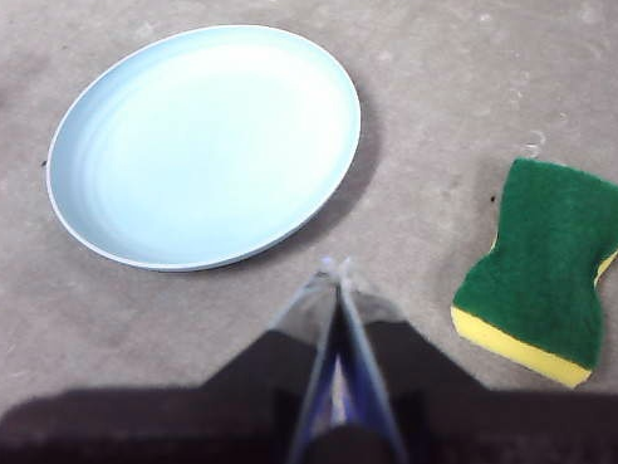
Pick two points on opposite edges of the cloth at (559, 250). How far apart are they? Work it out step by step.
Actual span ≈ 10.4 cm
Opposite edges: (511, 360), (593, 175)
Apparent span = √((593 − 511)² + (360 − 175)²) = 202 px
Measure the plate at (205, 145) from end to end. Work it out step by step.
Actual span ≈ 19.6 cm
Opposite edges: (51, 200), (357, 98)
Apparent span = √((357 − 51)² + (200 − 98)²) = 323 px
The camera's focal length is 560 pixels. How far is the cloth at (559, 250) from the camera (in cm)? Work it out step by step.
Depth = focal length × actual span ÷ apparent span = 560 × 10.4 ÷ 202 = 28.8 cm
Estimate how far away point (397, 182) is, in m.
0.354
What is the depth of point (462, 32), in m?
0.430
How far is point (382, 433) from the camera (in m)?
0.080
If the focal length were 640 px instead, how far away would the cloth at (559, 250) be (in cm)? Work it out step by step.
Depth = focal length × actual span ÷ apparent span = 640 × 10.4 ÷ 202 = 33.0 cm
